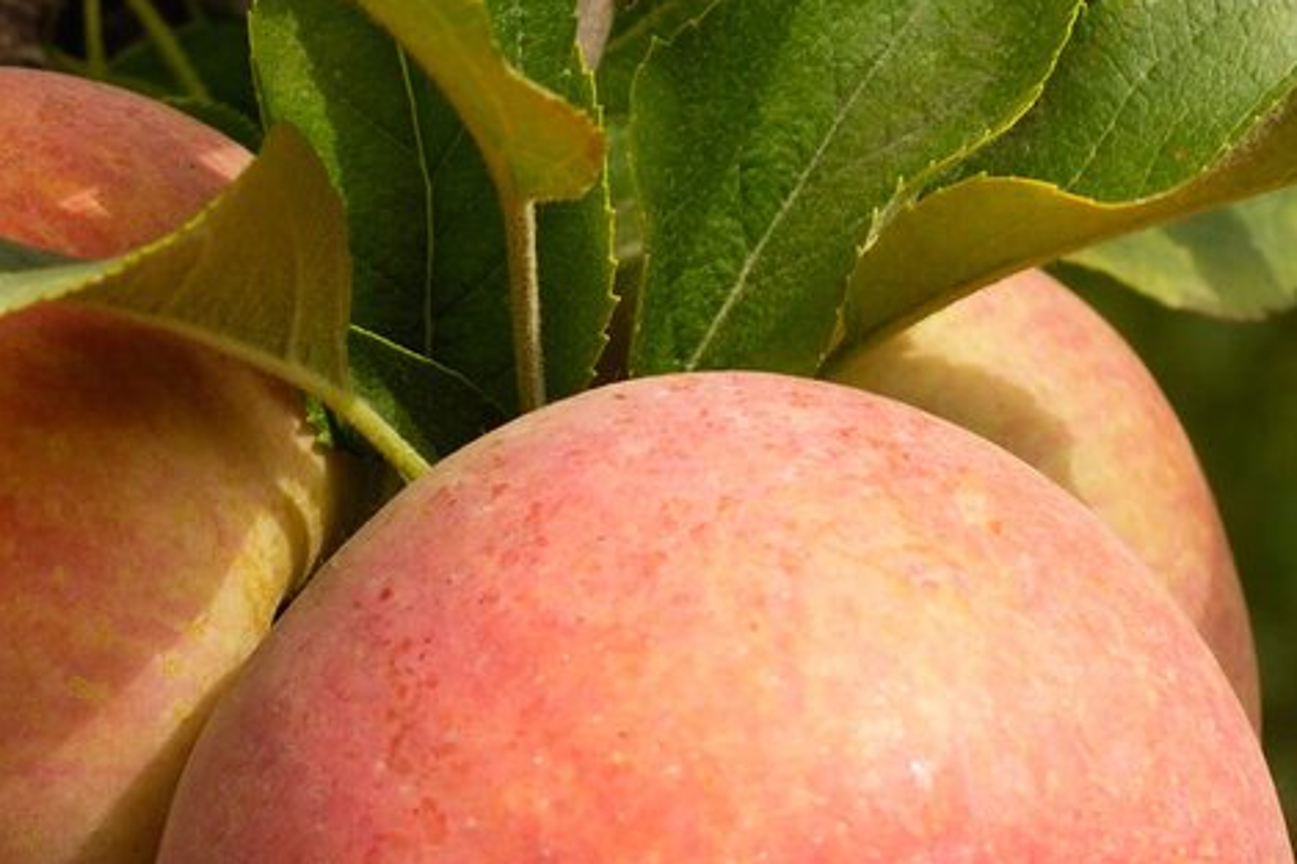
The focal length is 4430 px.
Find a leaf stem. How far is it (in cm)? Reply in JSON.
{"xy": [525, 299], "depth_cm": 30.7}
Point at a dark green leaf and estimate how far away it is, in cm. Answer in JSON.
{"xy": [837, 86], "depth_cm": 31.0}
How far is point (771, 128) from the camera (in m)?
0.310
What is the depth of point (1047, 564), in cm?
28.3
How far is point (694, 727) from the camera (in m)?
0.270
